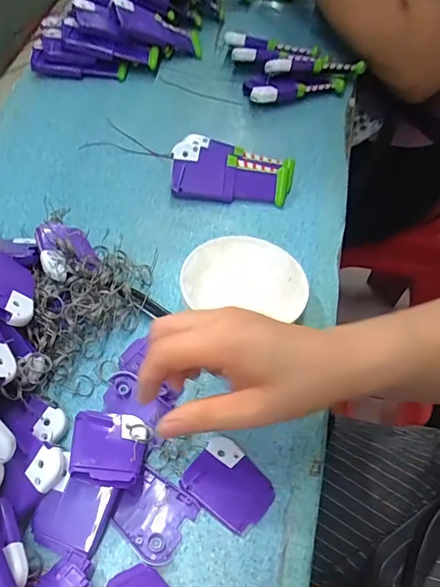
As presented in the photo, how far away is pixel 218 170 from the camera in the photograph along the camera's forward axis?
1.593ft

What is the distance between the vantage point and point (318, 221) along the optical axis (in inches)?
19.09

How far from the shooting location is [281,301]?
0.381 metres

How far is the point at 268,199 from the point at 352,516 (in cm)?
32.3

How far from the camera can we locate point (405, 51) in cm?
63.1

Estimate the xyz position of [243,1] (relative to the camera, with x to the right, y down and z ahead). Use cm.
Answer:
(1.7, -39.2, 76.4)

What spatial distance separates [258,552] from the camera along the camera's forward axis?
26.0 cm

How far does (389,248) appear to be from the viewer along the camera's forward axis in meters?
0.911

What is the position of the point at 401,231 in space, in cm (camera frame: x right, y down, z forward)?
(31.3, -8.3, 89.0)

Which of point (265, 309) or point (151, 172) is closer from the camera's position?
point (265, 309)

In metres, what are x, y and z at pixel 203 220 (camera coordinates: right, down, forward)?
(-0.024, -0.061, 0.465)

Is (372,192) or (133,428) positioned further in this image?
(372,192)

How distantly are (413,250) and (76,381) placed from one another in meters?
0.759

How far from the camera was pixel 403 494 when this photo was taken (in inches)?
14.89

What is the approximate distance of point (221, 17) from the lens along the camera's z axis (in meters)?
0.737

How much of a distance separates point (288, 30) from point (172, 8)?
0.561 ft

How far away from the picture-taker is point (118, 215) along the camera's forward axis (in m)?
0.456

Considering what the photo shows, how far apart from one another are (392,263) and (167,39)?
22.20 inches

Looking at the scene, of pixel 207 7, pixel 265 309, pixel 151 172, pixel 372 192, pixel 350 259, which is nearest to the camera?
pixel 265 309

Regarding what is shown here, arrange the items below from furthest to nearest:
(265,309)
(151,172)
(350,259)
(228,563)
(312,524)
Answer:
(350,259) > (151,172) > (265,309) > (312,524) > (228,563)

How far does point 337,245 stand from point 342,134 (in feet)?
0.597

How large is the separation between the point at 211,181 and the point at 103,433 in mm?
296
